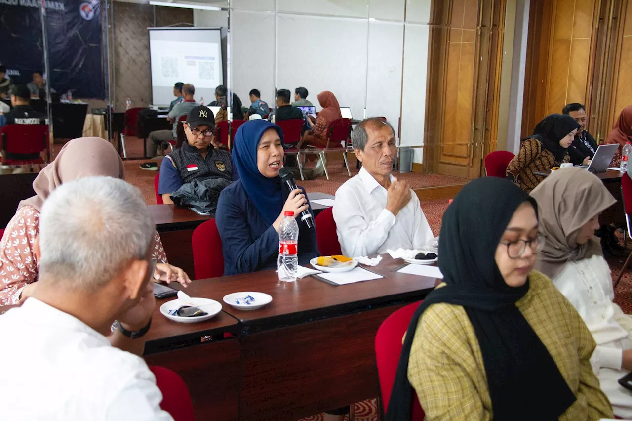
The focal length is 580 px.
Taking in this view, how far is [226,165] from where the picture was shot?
4.54 m

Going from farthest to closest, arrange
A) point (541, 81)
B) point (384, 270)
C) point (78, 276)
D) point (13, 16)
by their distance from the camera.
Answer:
point (541, 81)
point (13, 16)
point (384, 270)
point (78, 276)

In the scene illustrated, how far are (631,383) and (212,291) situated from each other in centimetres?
148

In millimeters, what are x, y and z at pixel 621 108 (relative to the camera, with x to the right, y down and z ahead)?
(4531, -1503, 8664)

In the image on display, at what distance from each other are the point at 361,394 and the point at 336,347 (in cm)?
27

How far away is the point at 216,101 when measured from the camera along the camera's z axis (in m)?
7.40

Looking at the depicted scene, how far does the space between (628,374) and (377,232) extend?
1.40 m

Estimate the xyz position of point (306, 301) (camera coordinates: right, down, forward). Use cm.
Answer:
(-4, 34, 222)

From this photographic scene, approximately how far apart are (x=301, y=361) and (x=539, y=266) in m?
0.97

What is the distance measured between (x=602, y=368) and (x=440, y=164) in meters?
7.07

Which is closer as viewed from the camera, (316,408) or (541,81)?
(316,408)

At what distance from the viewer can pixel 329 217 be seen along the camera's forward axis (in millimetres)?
3342

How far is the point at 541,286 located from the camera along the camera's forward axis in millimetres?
1759

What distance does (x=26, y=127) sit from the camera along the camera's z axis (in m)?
6.16

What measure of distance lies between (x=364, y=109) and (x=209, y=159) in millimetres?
4213

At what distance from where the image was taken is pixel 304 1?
754cm

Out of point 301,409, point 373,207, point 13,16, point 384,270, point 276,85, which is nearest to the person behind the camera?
point 301,409

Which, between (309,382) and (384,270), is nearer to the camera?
(309,382)

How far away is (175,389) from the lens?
4.40 ft

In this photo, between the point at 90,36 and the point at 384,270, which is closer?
the point at 384,270

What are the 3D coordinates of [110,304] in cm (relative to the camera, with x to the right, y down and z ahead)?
(-39, 18, 111)

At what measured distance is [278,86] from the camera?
7.66 meters

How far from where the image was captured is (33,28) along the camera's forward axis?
614 centimetres
